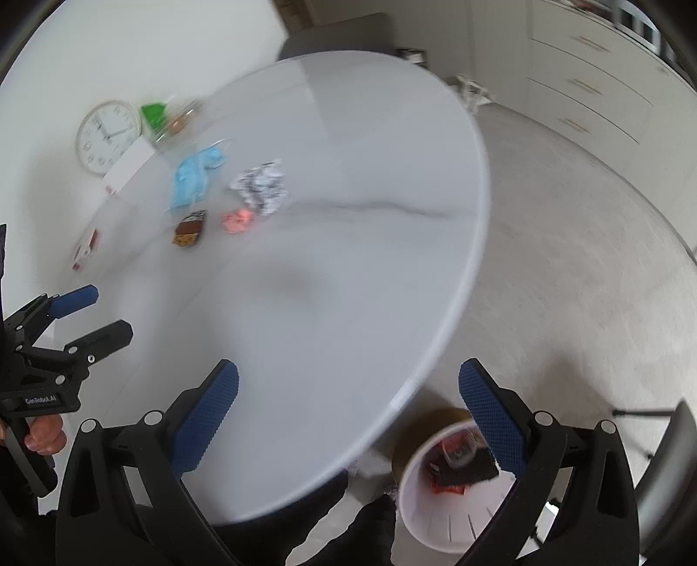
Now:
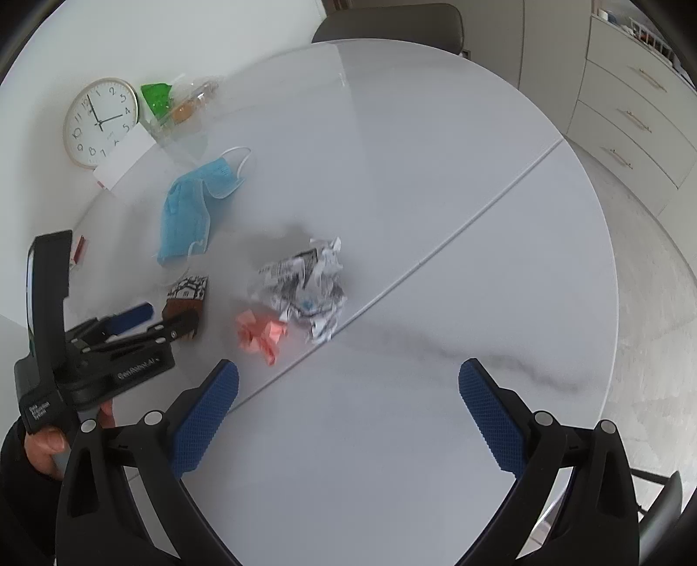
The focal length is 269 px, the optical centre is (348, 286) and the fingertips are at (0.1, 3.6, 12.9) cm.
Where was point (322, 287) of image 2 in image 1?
[269, 179]
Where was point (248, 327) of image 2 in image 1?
[228, 217]
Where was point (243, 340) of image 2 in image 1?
[226, 225]
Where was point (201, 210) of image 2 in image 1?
[201, 175]
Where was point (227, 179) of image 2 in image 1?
[218, 157]
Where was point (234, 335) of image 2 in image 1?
[221, 231]
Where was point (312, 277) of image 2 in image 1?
[262, 175]
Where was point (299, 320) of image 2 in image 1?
[259, 204]
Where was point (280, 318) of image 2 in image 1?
[246, 201]
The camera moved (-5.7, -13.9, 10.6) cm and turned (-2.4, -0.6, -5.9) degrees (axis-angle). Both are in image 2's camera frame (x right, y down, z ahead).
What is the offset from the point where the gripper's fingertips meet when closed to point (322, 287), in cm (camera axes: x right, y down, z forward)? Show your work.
In image 1: (269, 179)
Lens distortion: too large to triangulate
Estimated depth ≈ 16.4 cm
Right of the camera = (x − centre x) × depth / focal length = (322 − 348) × 16.4 / 269 = -1.6 cm
Down from the camera = (y − centre y) × depth / focal length = (287 − 286) × 16.4 / 269 = 0.1 cm
From the fingertips = (right, down, depth) − fingertips = (-1.6, 0.1, 16.4) − (0.1, 3.6, 12.9) = (-1.7, -3.5, 3.5) cm
If I closed now, would that point be between the fingertips? no
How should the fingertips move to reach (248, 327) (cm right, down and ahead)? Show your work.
In image 1: (228, 217)
Lens distortion: too large to triangulate
Estimated depth ≈ 17.9 cm
Right of the camera ≈ -7.1 cm
Down from the camera ≈ 2.9 cm
From the fingertips = (right, down, depth) − fingertips = (-7.1, 2.9, 17.9) − (0.1, 3.6, 12.9) = (-7.2, -0.7, 5.0) cm
If I closed now, would that point be between the fingertips? no
